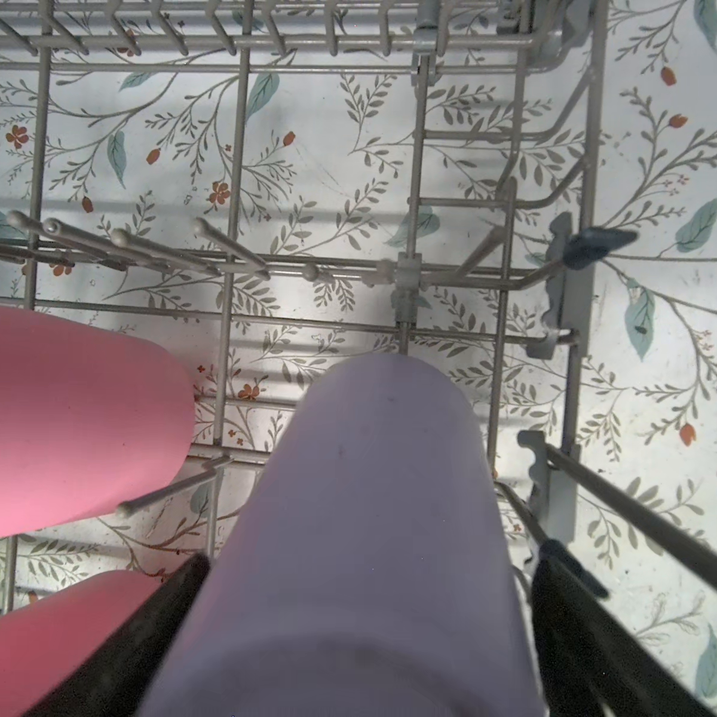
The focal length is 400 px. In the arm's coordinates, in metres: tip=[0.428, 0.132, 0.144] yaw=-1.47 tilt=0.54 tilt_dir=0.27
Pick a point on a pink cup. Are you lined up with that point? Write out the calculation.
Pink cup: pixel (0, 419)
Where the gripper would land: (367, 578)
Offset right in the image ≈ -0.100 m
Offset up in the image ≈ 0.033 m
Image right, in the arm's axes = (cos(yaw), sin(yaw)) = (cos(-1.47), sin(-1.47)) = (0.101, -0.995)
Image up, in the arm's axes = (-sin(yaw), cos(yaw)) = (0.995, 0.101)
Move = offset right × image right + offset up × image up = -0.100 × (0.101, -0.995) + 0.033 × (0.995, 0.101) = (0.023, 0.103) m
Goal = tip + move = (0.428, 0.132) + (0.023, 0.103) = (0.451, 0.235) m
Distance to move = √(0.023² + 0.103²) = 0.106 m
Lined up (within 0.02 m)? 0.106 ≥ 0.02, so no
